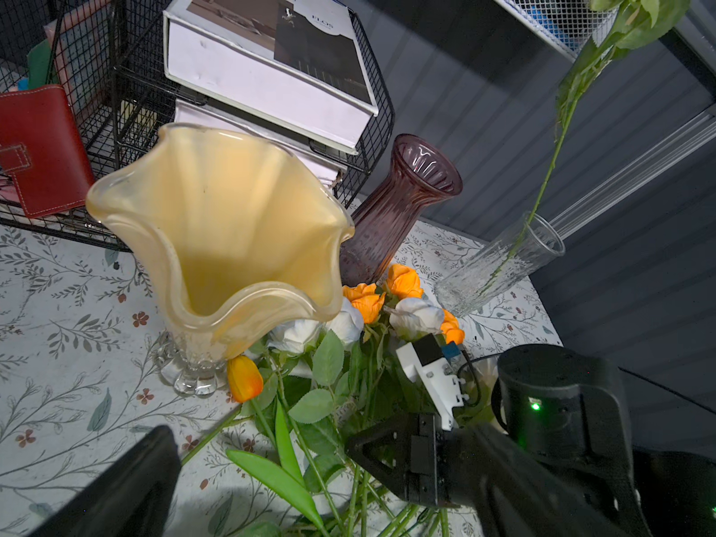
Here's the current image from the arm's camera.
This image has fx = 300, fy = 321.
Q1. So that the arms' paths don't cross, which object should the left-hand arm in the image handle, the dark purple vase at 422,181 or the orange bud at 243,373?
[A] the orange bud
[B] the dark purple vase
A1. A

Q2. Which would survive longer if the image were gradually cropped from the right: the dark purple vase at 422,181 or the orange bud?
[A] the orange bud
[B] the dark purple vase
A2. A

